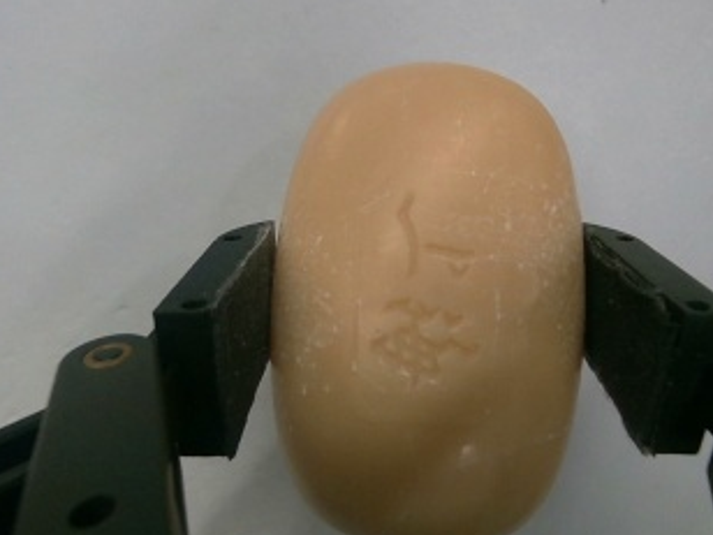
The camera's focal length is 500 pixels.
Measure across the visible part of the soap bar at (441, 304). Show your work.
True size ≈ 5.4 cm
Edges: (274, 304), (582, 304)
Size in the image = 582 - 274 = 308 px
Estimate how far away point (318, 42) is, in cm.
13.8
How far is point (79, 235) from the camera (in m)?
0.130
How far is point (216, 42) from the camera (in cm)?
13.8
